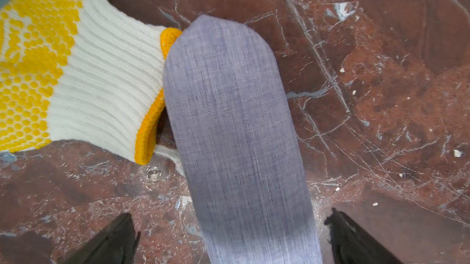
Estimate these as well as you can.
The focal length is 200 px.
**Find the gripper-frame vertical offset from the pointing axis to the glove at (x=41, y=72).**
2.3 in up

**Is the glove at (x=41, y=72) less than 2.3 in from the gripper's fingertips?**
no

